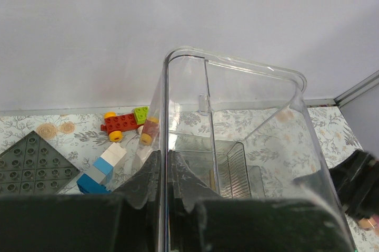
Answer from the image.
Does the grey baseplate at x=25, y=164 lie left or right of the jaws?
left

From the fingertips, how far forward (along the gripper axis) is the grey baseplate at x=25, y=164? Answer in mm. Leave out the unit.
134

